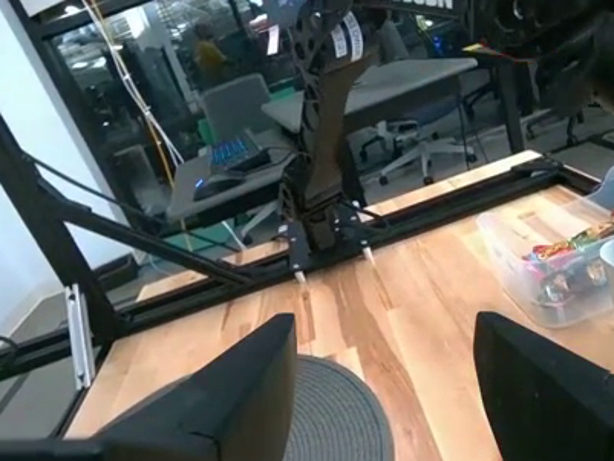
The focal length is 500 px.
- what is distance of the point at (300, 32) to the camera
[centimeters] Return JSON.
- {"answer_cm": 47.0}
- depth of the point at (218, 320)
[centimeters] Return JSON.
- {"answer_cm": 72.8}
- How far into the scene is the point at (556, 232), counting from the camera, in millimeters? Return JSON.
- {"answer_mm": 614}
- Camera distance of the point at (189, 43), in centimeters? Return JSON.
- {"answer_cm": 365.1}
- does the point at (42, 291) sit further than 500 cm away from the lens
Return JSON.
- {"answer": false}
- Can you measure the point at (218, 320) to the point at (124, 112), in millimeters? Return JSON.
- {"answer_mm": 3371}
